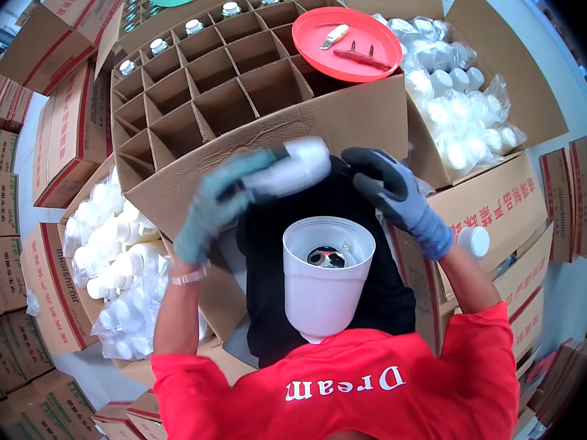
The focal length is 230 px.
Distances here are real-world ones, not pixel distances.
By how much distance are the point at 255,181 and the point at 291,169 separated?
0.04 meters

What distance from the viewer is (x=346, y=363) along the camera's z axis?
1.016ft

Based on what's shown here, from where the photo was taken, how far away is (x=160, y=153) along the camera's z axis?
16.50 inches

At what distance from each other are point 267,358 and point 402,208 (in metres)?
0.42

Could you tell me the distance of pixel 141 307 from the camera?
0.54 metres

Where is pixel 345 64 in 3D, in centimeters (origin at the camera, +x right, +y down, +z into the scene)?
(11.7, -32.8, 38.4)

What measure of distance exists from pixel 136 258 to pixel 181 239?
1.587 feet

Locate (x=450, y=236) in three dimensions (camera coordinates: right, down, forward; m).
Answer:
(0.208, 0.021, 0.243)

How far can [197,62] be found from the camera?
394 millimetres

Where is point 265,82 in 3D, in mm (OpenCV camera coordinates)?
(-55, -300, 423)

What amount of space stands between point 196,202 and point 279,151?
11.9 centimetres

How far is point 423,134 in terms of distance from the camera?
20.70 inches

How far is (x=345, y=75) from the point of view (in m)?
0.36

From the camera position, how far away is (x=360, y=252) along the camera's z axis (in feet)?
1.14

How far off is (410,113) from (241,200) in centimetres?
57.8

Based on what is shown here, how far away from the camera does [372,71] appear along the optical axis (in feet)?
1.25

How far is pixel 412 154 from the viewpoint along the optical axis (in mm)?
614

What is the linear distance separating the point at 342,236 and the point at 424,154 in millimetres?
422
